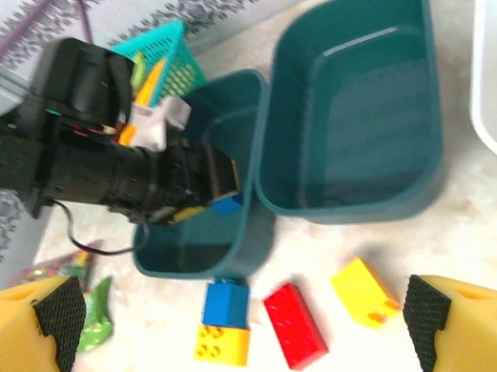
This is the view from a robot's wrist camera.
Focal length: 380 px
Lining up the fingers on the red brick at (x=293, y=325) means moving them 1.7 in right and 7.8 in down.
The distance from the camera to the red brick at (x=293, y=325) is 12.5 in.
